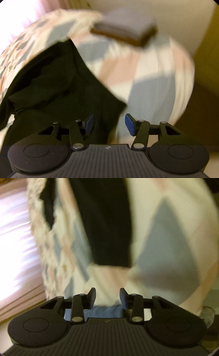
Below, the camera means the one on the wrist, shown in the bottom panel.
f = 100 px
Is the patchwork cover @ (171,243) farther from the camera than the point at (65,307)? Yes.
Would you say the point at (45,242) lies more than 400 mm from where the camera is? Yes.
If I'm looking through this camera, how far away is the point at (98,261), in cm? Around 24.8 cm.
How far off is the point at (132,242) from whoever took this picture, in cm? Around 16.3 cm.
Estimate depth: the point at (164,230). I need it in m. Around 0.118 m.
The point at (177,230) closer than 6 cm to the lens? No.
